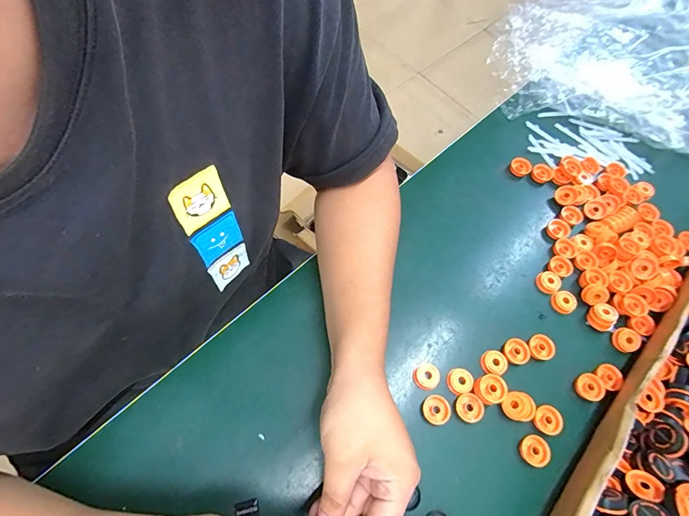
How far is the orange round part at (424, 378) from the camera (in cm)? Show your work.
Edge pixels: (412, 376), (440, 376)
Physical size ≈ 2.8 cm
Apparent size = 440 - 412 = 28 px
Focal length ≈ 370 px
Depth = focal length · physical size / apparent size = 370 · 2.8 / 28 = 37.0 cm
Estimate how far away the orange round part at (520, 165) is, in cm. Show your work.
Edge pixels: (508, 167), (532, 167)
Physical size ≈ 3.2 cm
Apparent size = 532 - 508 = 24 px
Depth = focal length · physical size / apparent size = 370 · 3.2 / 24 = 49.3 cm
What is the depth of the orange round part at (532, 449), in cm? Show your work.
Edge pixels: (535, 434), (535, 467)
Physical size ≈ 3.1 cm
Apparent size = 467 - 434 = 33 px
Depth = focal length · physical size / apparent size = 370 · 3.1 / 33 = 34.8 cm
